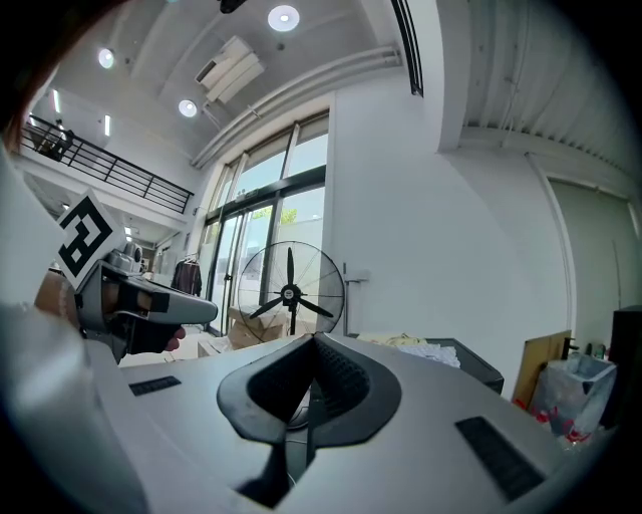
(1) Need depth of pixel 362,219 from the camera.
Solution: It's roughly 1.22 m from the lens.
(2) What's the range from the camera to pixel 398,127?
Solution: The depth is 1.22 m.
(3) Find the real distance, not the image one, between pixel 380,281 and pixel 202,151.
Solution: Around 5.28 m.
